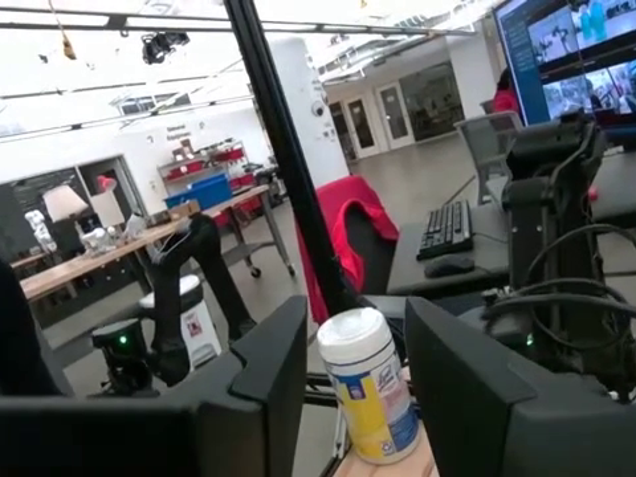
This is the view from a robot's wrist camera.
Compare the depth of the wipes canister seen at <370, 388> and the point at <354, 199>; which is closer to the camera?
a: the wipes canister seen at <370, 388>
b: the point at <354, 199>

a

How much more distant than the point at <111, 286> is the point at <12, 170>?
a: 1.27m
b: 0.65m

b

distance from camera to the point at <196, 194>?
a: 7.81m
b: 3.59m

b

The point at <191, 65> is how far from the camera?
a: 4.94m
b: 9.80m

a

At what distance from the camera does the point at <404, 284> appear?
a: 1.07m
b: 0.53m
c: 0.27m
d: 0.13m

a

